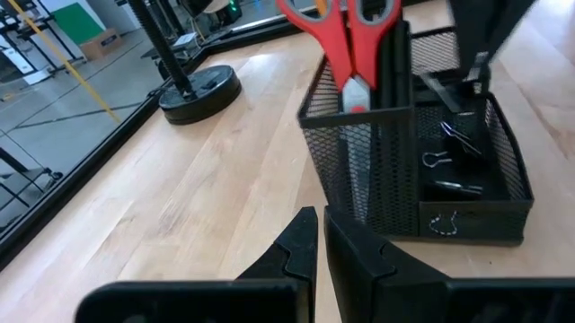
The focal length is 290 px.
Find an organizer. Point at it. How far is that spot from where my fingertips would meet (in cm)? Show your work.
Where the fingertips would meet: pixel (316, 215), depth ≈ 11.0 cm
Organizer: pixel (366, 144), depth ≈ 14.6 cm
Forward = object depth - fingertip depth = 14.6 - 11.0 = 3.6 cm
Right of the fingertips ≈ 2.8 cm
Down from the fingertips ≈ -2.9 cm
Total distance = √(forward² + right² + down²) = √(3.6² + 2.8² + (-2.9)²) = 5.4 cm
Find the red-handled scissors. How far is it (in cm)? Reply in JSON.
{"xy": [352, 59], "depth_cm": 17.5}
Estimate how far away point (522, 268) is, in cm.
15.1
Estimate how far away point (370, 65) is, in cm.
16.7
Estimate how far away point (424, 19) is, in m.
0.43
